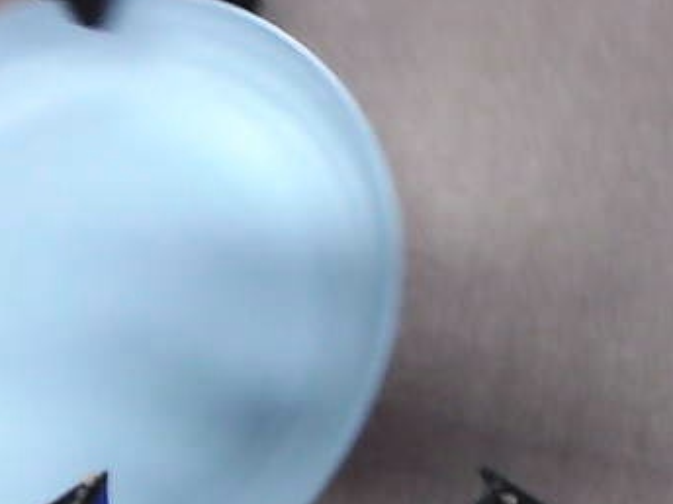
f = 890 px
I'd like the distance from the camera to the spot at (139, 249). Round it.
about 0.30 metres
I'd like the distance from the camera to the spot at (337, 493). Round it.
about 0.36 metres
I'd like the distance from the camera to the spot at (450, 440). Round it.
about 0.35 metres
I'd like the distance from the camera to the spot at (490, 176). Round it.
about 0.37 metres
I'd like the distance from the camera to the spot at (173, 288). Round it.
about 0.30 metres
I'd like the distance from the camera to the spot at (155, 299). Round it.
about 0.30 metres
